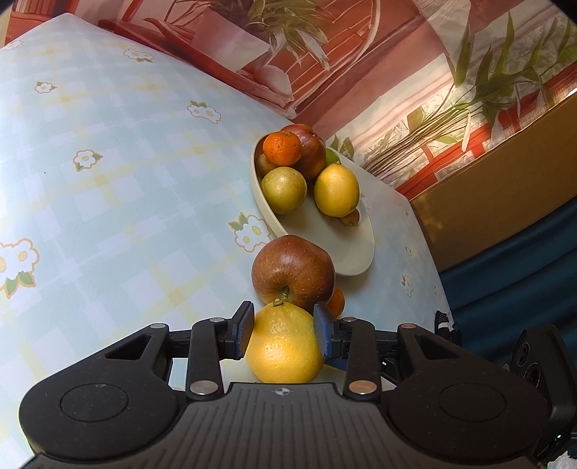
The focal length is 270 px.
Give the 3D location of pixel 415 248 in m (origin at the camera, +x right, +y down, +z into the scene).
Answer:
(0.265, 0.010, 0.495)

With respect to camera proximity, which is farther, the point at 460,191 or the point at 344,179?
the point at 460,191

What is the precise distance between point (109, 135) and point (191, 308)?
0.504 ft

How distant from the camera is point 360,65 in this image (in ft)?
1.315

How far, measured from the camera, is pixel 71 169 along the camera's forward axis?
0.140 metres

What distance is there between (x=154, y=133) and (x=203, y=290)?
146 mm

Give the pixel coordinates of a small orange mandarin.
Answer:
[337, 301]

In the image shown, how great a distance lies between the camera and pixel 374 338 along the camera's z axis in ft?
0.276

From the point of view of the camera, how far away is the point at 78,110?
15.7 cm

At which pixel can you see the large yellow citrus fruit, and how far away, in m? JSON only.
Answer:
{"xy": [285, 346], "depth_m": 0.133}

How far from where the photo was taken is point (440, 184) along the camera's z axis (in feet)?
2.263

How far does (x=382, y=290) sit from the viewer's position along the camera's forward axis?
0.330 metres

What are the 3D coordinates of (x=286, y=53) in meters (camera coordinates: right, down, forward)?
(0.006, -0.325, 0.377)

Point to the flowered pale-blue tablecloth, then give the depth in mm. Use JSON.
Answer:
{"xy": [108, 180], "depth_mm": 159}

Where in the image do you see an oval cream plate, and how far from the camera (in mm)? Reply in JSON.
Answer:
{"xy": [355, 249], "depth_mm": 307}

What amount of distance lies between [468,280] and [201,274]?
0.866 meters

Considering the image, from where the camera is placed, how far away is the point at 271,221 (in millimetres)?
224

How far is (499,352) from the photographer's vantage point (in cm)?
53.3

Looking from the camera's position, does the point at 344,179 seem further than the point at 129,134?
Yes

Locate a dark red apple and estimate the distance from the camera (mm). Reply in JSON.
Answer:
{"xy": [293, 271], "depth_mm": 173}

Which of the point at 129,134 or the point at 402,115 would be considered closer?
the point at 129,134

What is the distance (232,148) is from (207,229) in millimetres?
111
